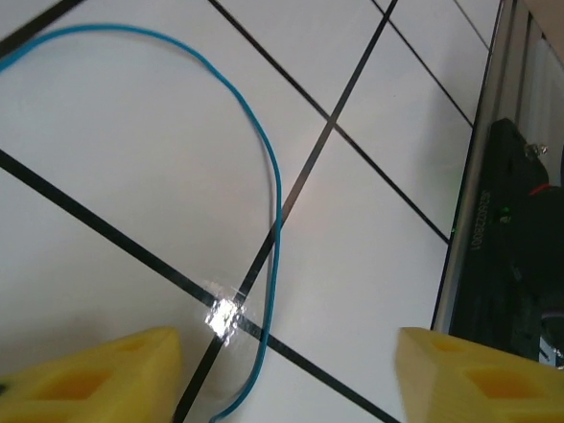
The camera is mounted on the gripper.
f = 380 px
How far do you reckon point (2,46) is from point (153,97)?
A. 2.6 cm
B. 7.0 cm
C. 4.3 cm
C.
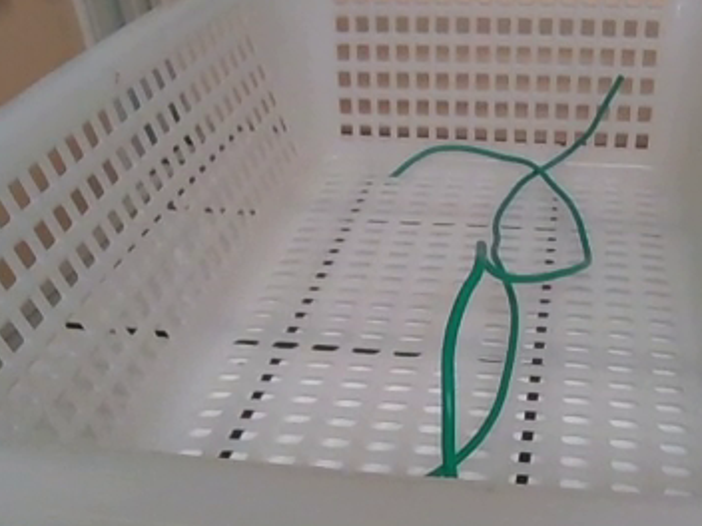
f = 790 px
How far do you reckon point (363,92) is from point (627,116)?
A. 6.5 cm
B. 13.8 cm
B.
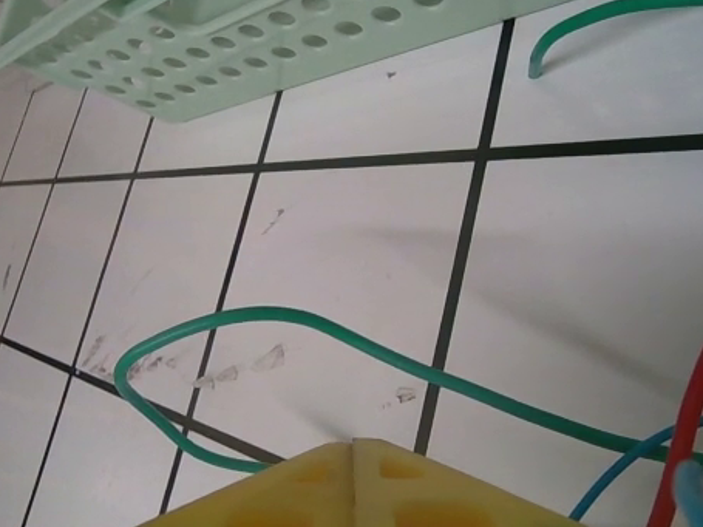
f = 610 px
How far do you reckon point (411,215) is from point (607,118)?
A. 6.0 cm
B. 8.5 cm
A.
